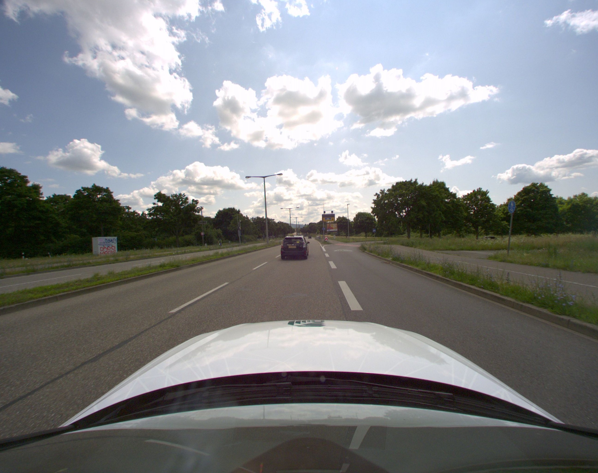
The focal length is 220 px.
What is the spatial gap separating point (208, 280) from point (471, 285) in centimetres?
793

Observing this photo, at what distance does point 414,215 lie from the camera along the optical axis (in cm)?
4039

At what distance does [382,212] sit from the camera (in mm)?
43728

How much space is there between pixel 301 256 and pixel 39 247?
46.7 metres

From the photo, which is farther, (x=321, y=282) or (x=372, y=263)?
(x=372, y=263)

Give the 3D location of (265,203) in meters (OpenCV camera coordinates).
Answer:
(-5.68, -4.62, 33.45)

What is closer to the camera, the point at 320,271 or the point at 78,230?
the point at 320,271

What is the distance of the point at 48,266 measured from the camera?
13.2 m

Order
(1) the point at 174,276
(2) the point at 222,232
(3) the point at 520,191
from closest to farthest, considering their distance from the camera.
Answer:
1. (1) the point at 174,276
2. (3) the point at 520,191
3. (2) the point at 222,232

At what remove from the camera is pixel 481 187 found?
51.8m

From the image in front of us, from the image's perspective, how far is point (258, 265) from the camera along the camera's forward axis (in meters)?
11.8

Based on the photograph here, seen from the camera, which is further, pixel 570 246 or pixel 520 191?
pixel 520 191

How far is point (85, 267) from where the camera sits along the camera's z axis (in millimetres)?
13977

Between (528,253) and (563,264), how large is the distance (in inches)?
139

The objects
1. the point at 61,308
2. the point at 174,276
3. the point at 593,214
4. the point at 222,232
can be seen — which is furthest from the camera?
the point at 222,232

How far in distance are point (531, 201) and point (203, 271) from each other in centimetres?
6699

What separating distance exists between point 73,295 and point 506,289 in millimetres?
10738

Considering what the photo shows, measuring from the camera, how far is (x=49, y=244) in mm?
35600

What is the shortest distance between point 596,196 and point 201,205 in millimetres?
79586

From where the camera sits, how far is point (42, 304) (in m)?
5.18

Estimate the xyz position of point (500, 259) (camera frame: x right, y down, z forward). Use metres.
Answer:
(9.15, 1.11, 10.38)

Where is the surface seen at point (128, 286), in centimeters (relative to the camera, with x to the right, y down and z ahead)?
(-539, 157, 691)

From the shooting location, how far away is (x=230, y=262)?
13012 millimetres
